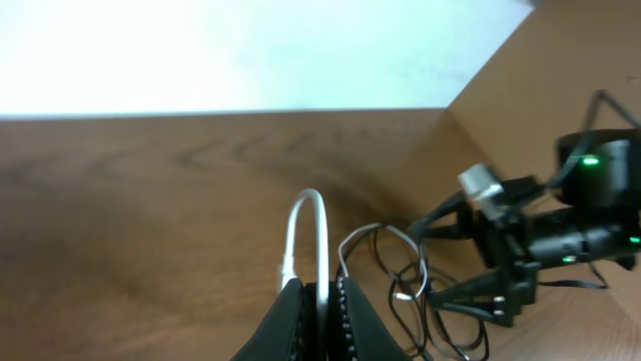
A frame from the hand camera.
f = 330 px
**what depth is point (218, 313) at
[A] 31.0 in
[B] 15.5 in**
B

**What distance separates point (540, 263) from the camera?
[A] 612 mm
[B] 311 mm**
B

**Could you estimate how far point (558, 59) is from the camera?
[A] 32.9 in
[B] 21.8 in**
A

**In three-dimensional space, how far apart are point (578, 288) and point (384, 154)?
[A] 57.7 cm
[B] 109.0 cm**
A

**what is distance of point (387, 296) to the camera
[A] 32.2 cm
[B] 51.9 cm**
B

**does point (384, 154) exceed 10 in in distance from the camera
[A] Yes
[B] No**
A

